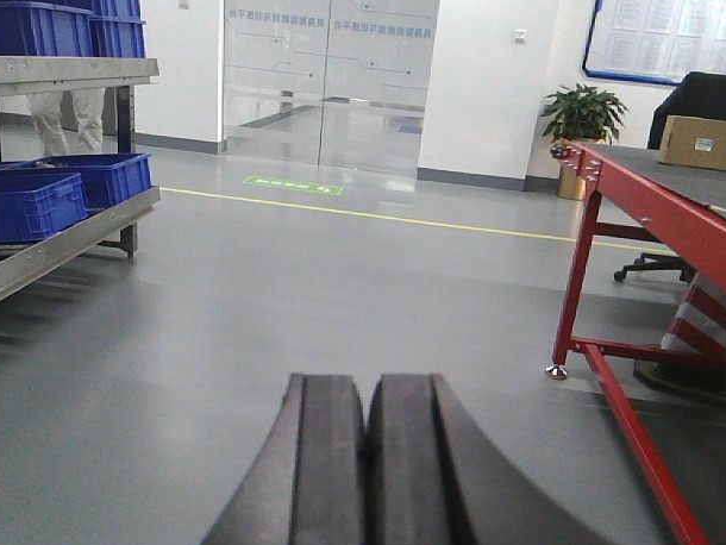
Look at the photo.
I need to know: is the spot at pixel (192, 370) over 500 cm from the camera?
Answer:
no
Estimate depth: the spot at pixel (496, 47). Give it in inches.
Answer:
188.0 in
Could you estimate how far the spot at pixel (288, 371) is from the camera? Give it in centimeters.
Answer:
189.3 cm
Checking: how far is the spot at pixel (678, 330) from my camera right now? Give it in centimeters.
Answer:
203.3 cm
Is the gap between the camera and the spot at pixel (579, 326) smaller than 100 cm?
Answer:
no
